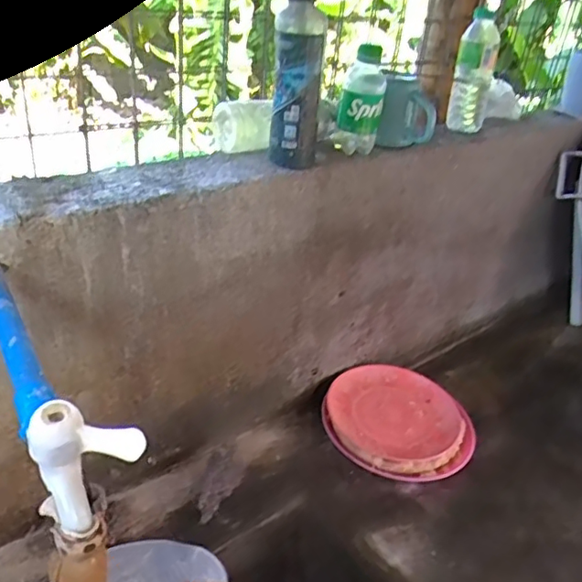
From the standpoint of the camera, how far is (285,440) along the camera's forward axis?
817 millimetres

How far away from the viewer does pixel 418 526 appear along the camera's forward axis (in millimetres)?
719

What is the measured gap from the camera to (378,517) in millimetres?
721

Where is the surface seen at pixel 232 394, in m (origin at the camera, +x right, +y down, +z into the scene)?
(-0.078, 0.139, 0.761)

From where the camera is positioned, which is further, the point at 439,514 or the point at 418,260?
the point at 418,260

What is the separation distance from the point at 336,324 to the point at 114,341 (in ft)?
1.10

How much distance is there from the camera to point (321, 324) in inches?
31.69

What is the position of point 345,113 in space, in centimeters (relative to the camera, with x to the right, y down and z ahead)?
(6.6, -21.4, 68.7)

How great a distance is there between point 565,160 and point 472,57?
275 mm

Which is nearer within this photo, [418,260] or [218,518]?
[218,518]

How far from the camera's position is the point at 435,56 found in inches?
34.14

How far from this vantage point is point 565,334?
3.696ft

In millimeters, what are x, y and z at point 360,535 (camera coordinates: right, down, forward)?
(84, 297, 691)

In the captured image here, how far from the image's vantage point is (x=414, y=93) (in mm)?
717

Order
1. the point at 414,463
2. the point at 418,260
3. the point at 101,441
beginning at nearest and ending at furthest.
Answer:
the point at 101,441, the point at 414,463, the point at 418,260

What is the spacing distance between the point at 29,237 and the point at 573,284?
973mm

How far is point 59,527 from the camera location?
1.064 ft

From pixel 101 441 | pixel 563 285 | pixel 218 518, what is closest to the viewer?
pixel 101 441

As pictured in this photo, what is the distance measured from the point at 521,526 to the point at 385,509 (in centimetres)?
17.4

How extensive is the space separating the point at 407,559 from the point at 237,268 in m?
0.40

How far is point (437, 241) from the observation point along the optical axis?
34.53 inches

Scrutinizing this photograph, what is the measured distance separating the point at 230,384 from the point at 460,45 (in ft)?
1.86

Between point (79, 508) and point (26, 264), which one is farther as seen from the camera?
point (26, 264)
